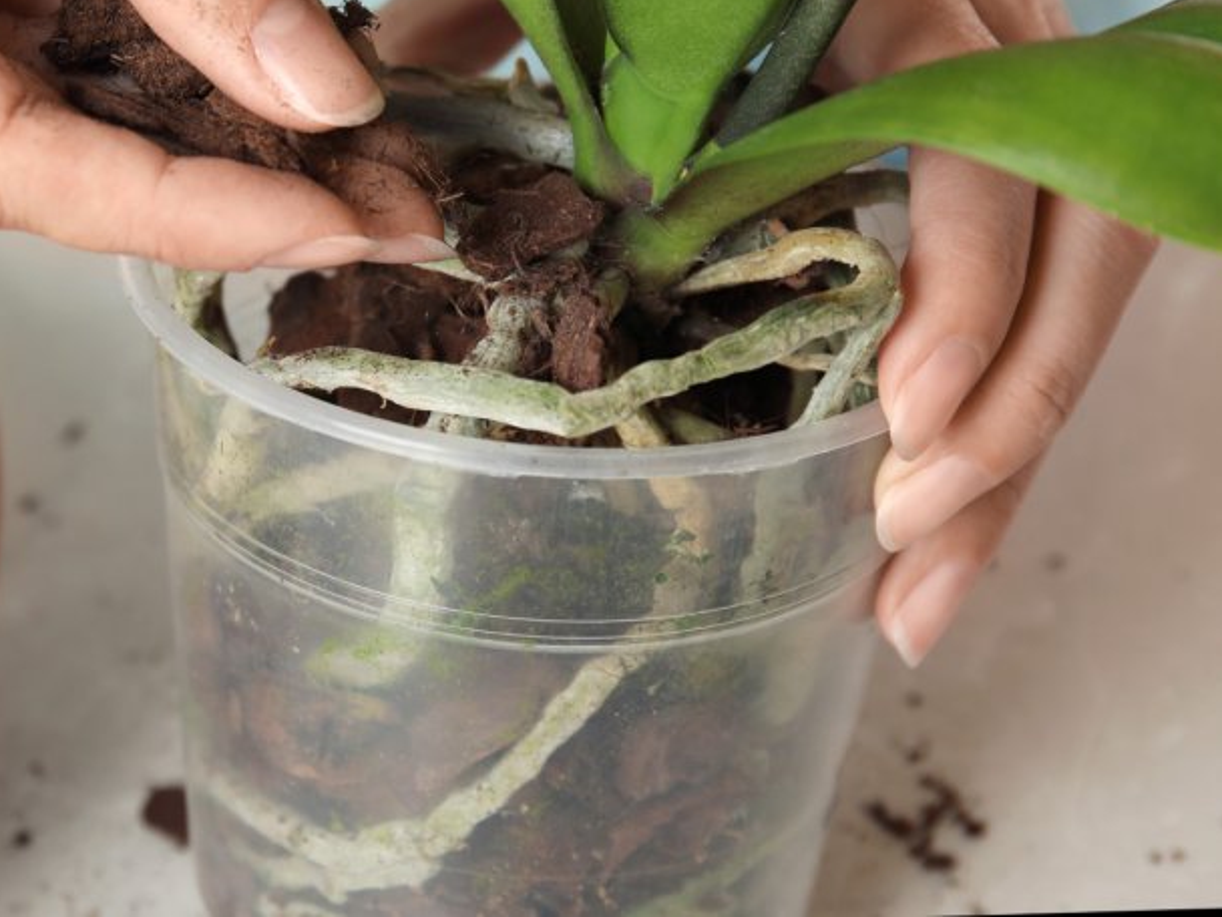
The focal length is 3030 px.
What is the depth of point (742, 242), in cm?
50.6
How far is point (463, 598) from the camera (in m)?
0.489
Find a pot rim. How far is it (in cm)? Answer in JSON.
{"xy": [463, 443], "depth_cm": 46.7}
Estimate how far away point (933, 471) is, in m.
0.491
